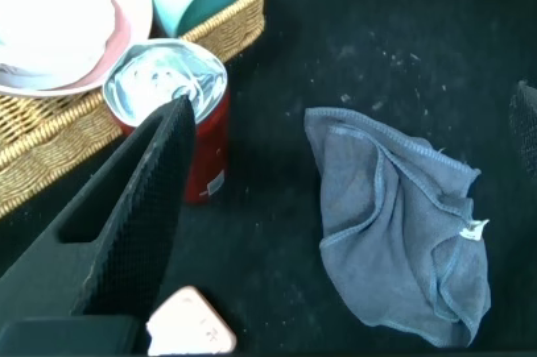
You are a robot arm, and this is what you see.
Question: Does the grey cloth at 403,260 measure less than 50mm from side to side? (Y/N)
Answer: N

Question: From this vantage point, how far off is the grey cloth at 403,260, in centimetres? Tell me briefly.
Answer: From where the picture was taken, the grey cloth at 403,260 is about 30.5cm away.

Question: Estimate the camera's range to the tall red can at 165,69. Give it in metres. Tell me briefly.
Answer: The tall red can at 165,69 sits 0.209m from the camera.

